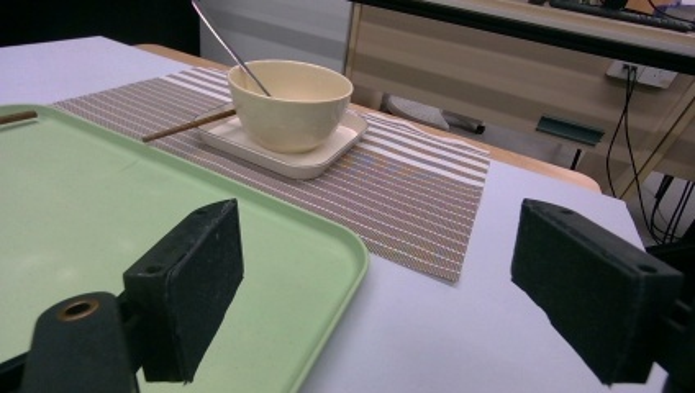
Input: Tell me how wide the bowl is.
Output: 3.9 in.
